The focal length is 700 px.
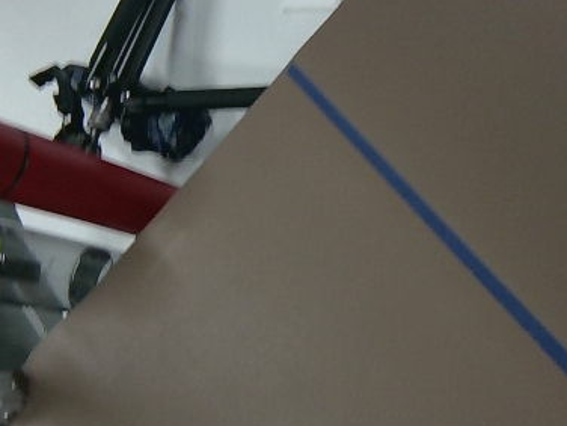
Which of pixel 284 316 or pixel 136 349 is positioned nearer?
pixel 284 316

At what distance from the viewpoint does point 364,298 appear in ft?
1.532

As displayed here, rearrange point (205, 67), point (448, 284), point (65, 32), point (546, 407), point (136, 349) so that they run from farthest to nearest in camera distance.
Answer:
point (65, 32), point (205, 67), point (136, 349), point (448, 284), point (546, 407)

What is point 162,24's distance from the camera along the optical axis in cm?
78.3

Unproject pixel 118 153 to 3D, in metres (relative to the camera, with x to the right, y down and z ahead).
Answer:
(-0.178, -0.065, 0.787)

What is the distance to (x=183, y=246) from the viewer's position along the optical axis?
0.577 metres

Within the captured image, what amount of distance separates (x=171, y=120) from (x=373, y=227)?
30.2cm

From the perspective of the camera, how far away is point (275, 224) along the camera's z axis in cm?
52.8

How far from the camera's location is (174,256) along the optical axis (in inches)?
22.90

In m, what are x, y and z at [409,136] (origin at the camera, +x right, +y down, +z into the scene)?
(0.087, -0.053, 0.478)

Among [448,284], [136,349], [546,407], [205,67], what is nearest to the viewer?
[546,407]

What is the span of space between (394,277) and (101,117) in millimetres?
389

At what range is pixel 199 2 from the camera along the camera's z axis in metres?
0.808

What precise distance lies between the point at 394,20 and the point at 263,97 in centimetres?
12.3

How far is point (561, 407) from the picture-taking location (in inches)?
14.80

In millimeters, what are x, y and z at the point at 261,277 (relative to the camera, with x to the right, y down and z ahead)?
(-16, 47, 523)

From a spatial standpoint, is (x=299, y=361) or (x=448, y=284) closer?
(x=448, y=284)

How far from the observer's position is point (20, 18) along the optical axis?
1.032 metres

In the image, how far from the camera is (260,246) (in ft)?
1.742

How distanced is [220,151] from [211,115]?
157 mm

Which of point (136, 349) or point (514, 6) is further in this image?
point (136, 349)

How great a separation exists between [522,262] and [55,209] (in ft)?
1.285

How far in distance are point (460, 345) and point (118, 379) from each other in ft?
0.968
